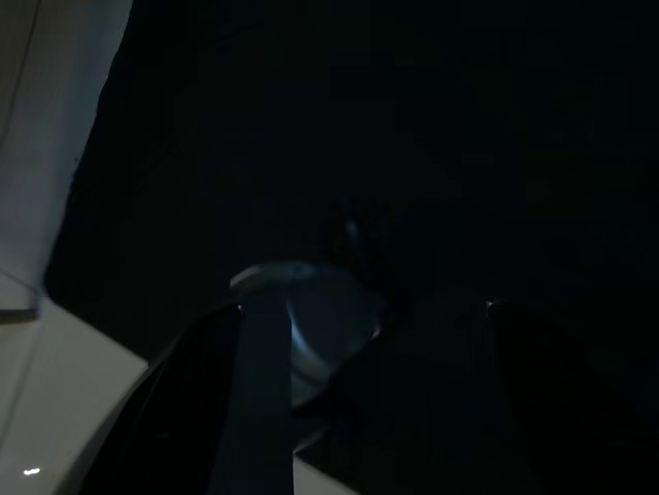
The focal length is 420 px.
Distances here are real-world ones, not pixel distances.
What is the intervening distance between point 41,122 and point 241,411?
938mm

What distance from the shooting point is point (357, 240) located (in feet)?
1.828

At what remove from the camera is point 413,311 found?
0.516 m

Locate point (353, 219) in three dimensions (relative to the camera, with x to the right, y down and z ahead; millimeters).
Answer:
(33, -32, 566)

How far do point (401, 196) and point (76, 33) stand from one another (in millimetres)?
686

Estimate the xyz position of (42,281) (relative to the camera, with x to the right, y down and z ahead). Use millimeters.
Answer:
(-549, 73, 797)

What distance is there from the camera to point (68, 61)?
779 mm

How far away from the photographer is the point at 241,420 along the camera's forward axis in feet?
0.257

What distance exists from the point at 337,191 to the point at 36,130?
0.637 metres

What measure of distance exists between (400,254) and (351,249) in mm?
64

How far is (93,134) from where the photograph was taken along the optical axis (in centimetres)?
76.7

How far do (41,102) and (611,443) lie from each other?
3.262 ft

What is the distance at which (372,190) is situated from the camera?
22.11 inches

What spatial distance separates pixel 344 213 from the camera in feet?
1.875

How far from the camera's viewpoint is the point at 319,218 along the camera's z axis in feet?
1.912

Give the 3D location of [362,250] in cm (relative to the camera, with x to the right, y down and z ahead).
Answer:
(4.4, 0.9, 55.4)

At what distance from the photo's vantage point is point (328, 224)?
0.578 metres
